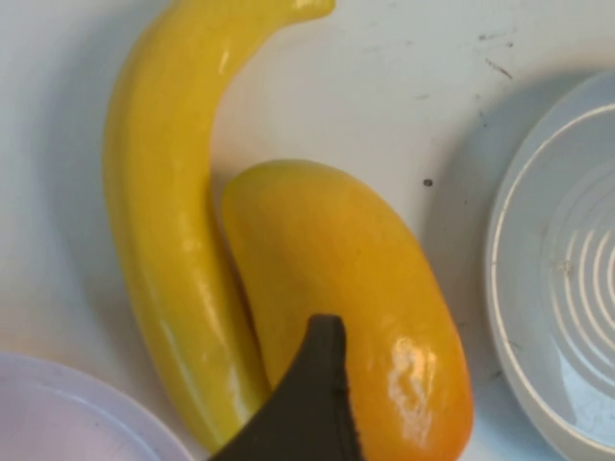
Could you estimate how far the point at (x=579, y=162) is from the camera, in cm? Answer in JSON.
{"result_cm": 25.9}
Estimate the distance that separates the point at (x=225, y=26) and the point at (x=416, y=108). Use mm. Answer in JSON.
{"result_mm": 89}
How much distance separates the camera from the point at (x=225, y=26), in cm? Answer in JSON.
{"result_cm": 21.8}
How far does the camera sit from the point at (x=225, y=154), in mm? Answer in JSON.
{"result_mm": 238}
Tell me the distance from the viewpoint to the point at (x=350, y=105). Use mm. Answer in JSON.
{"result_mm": 249}
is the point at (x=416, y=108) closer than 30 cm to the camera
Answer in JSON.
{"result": true}
